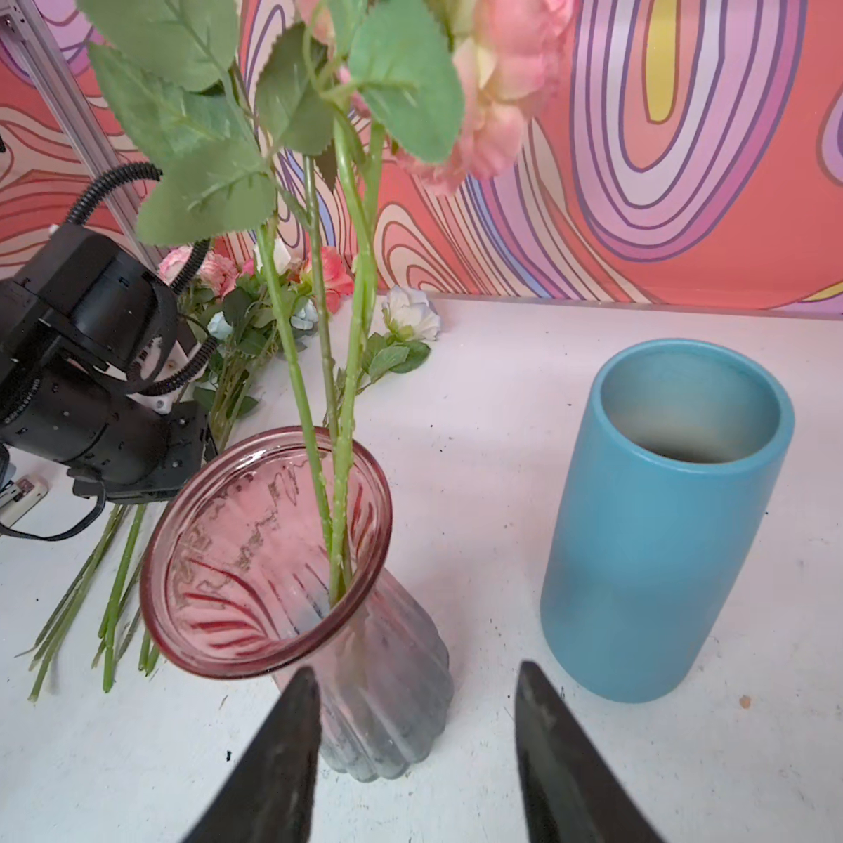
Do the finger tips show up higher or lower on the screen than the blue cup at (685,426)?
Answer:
lower
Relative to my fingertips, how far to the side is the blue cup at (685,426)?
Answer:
0.13 m right
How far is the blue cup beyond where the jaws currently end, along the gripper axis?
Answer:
around 0.14 m
